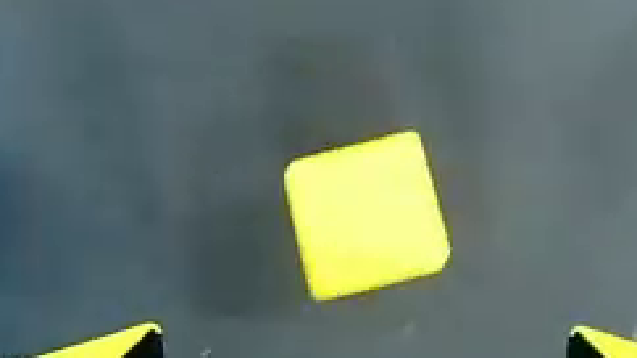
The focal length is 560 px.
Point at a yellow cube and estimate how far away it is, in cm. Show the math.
Pixel: (364, 201)
Edge pixels: (348, 148), (384, 285)
Size in pixels = √((384 - 348)² + (285 - 148)²) = 142 px
Actual size ≈ 3.1 cm
Distance from the camera = focal length · actual size / size in pixels = 560 · 3.1 / 142 = 12.2 cm
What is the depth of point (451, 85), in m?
0.16
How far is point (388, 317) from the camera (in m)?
0.14
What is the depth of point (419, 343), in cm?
14.2
